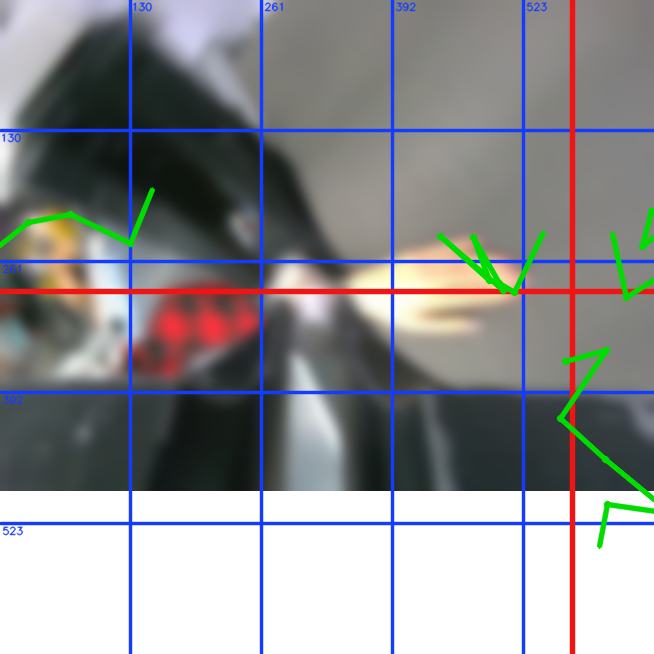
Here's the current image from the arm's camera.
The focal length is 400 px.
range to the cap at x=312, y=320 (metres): 0.124
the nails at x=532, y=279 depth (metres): 0.380
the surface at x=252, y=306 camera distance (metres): 0.523
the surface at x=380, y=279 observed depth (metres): 0.439
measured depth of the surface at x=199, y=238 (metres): 0.162
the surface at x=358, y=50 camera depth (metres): 0.519
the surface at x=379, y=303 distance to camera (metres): 0.437
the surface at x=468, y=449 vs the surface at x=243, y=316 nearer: surface at x=468, y=449
